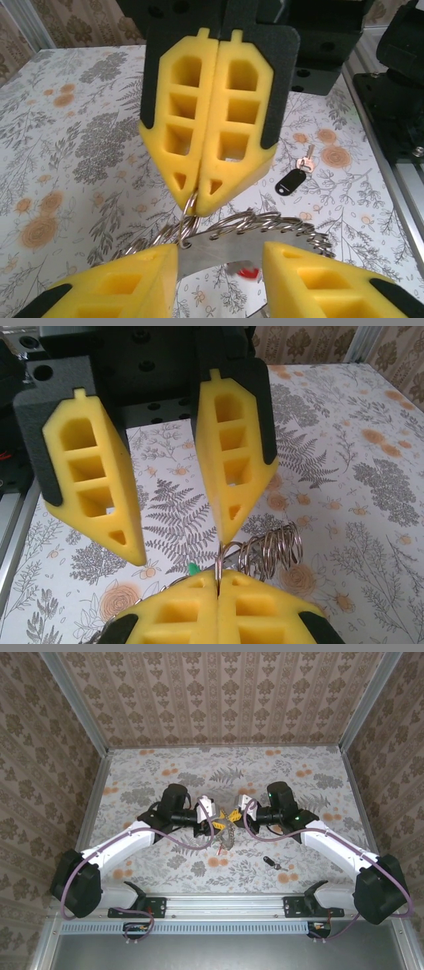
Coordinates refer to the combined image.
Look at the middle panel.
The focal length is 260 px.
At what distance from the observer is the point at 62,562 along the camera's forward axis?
291 mm

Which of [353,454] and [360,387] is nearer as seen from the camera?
[353,454]

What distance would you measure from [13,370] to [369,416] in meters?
0.59

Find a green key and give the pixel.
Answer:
(193, 569)

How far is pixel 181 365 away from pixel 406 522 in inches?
15.11

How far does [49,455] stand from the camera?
8.5cm

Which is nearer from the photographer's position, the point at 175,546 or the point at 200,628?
the point at 200,628

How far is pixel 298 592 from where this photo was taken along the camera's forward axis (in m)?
0.28

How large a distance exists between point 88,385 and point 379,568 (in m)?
0.35

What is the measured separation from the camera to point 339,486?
38.7cm

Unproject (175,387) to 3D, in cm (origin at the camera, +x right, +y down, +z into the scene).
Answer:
(-1.8, -4.7, 12.5)

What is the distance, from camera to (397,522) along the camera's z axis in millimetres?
352

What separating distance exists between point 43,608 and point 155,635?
27.3 cm

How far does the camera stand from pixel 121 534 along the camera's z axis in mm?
94

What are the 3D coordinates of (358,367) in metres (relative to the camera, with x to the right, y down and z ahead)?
(0.367, -0.298, 0.649)

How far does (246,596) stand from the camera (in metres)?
0.07

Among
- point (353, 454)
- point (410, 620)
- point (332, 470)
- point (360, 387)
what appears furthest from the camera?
point (360, 387)

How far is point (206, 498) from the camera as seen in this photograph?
1.179ft
